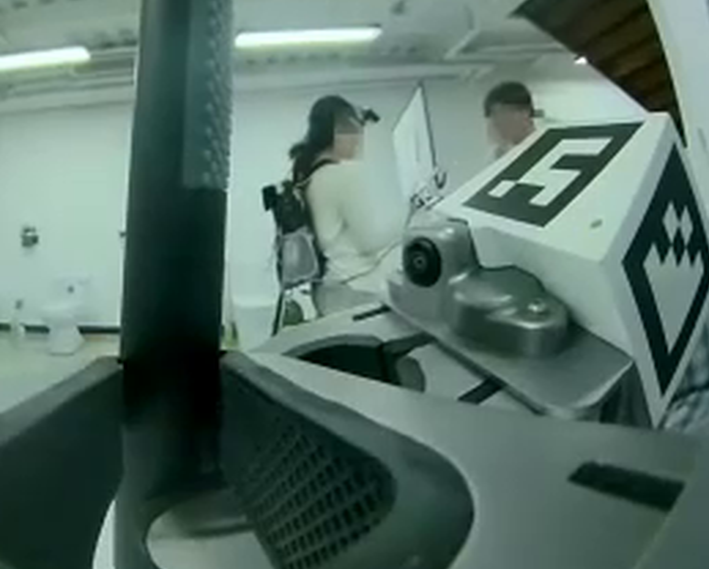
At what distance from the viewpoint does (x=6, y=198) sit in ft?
10.859

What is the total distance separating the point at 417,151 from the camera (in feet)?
8.146

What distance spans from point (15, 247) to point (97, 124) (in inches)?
66.67

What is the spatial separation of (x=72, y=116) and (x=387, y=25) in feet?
11.353

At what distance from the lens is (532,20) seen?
3539 mm

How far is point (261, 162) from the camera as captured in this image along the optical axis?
4.225m

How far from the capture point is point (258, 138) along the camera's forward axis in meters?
4.166

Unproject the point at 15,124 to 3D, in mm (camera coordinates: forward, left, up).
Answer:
(3172, 3552, 1578)

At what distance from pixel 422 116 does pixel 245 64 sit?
2.666 m

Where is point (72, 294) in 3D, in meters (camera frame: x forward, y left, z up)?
(3.620, 2.751, -0.260)

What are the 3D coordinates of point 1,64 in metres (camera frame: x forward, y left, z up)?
(2.162, 2.766, 1.698)

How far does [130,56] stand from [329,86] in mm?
2223

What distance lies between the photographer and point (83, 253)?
372.6 centimetres

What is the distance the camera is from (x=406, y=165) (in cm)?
293.2

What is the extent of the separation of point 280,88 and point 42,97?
8.577ft

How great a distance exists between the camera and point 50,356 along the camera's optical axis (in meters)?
3.170

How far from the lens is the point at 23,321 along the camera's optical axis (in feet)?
11.882
